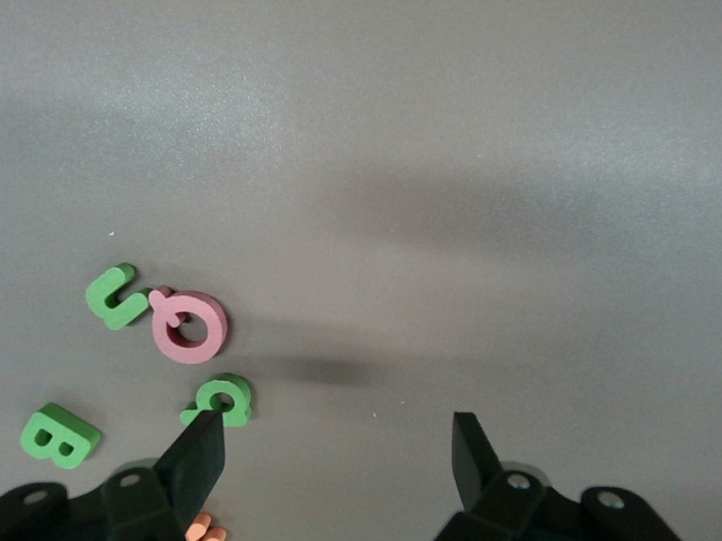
| straight-line distance the pink letter seen at (x=188, y=327) to point (x=27, y=400) (mm) | 93 |
| point (x=77, y=494) depth (from camera) (mm) | 227 |
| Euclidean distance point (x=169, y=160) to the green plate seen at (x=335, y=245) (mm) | not found |
| point (x=606, y=99) observed depth (mm) | 175 |
